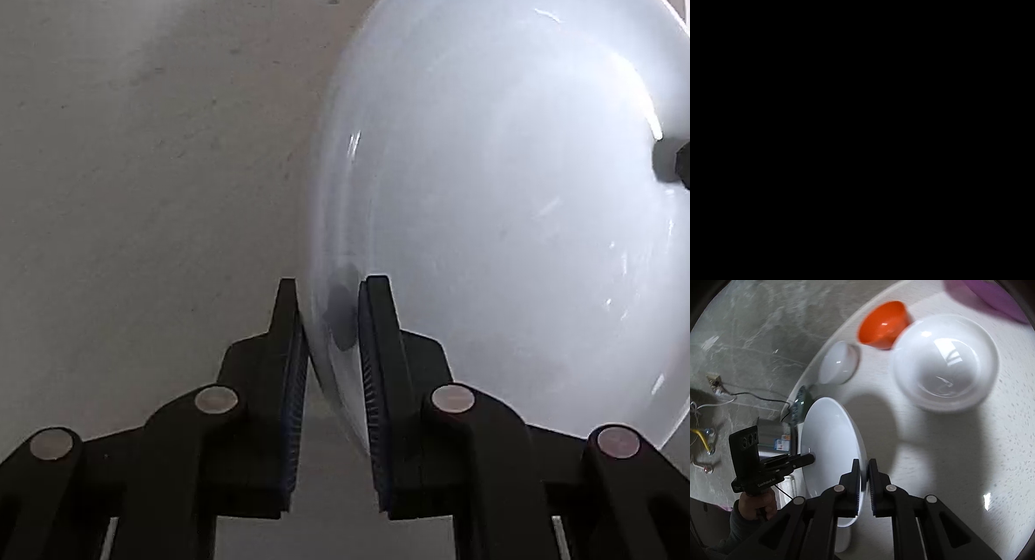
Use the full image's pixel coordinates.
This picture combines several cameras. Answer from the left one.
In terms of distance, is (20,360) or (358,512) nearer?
(20,360)

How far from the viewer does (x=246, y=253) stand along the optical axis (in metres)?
0.163

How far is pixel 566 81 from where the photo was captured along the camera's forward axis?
14.5cm

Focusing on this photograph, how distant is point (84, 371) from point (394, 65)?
0.122 m

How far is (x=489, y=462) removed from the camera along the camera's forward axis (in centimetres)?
6.8

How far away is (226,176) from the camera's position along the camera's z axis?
0.162 meters

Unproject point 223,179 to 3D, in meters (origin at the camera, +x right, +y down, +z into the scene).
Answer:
(-0.038, -0.030, 0.161)

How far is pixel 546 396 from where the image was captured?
0.162 meters

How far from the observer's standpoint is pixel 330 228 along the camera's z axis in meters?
0.107

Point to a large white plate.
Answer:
[525, 191]

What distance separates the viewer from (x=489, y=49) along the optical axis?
0.434 feet

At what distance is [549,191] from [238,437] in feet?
0.374

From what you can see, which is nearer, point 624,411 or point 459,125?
point 459,125

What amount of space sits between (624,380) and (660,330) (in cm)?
2.2

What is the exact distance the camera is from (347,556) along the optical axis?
17.1 cm

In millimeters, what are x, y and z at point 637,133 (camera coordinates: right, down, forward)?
(99, -44, 156)

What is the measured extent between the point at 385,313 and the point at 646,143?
0.395 feet

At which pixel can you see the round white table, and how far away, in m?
(1, 140), 0.137 m
